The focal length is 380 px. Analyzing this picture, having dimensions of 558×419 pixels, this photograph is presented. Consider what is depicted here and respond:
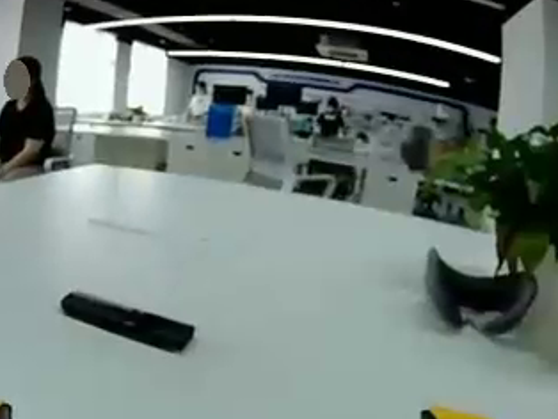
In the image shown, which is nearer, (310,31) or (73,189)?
(73,189)

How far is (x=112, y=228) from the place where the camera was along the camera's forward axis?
2.064 ft

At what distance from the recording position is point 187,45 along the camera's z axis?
4716mm

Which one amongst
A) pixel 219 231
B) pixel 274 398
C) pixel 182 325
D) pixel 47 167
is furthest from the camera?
pixel 47 167

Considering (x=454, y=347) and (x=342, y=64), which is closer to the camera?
(x=454, y=347)

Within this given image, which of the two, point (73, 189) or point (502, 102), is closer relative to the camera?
point (73, 189)

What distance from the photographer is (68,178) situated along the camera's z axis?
988mm

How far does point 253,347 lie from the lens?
0.357 meters

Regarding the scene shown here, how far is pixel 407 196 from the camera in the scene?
253.1cm

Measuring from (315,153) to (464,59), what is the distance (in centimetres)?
334.6

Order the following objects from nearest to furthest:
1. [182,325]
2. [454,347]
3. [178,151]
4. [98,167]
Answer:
[182,325] < [454,347] < [98,167] < [178,151]

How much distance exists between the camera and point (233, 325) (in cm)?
39.1

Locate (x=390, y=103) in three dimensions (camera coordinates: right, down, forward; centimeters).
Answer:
(149.3, -137.9, 467.2)

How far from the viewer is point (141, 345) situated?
1.061 ft

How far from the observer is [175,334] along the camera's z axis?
332 mm

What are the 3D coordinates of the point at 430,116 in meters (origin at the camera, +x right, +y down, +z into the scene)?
(2.035, -1.222, 4.576)

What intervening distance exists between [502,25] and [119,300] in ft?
12.970

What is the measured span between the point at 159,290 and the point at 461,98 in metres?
5.225

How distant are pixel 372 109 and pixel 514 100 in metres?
2.236

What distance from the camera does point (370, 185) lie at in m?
2.593

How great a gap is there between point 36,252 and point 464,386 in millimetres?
586

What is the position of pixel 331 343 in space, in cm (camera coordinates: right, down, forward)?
(6.0, 14.3, 38.6)

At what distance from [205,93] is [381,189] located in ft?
9.902
